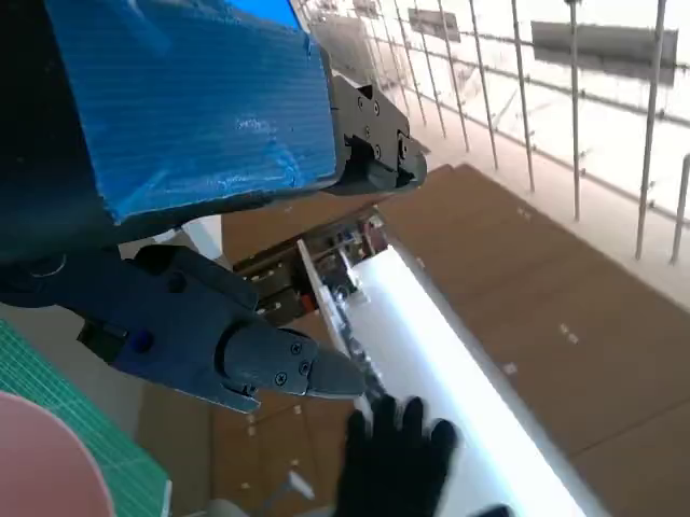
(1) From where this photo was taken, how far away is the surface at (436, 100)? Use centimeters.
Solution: Roughly 429.0 cm.
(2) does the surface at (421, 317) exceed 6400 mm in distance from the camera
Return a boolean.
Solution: false
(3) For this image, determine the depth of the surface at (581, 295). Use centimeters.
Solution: Its depth is about 213.6 cm.
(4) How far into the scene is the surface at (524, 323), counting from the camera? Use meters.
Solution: Close to 2.139 m.
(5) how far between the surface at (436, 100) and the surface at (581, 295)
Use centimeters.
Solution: Around 282.7 cm.
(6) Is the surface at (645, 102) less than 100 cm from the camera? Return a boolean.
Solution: false
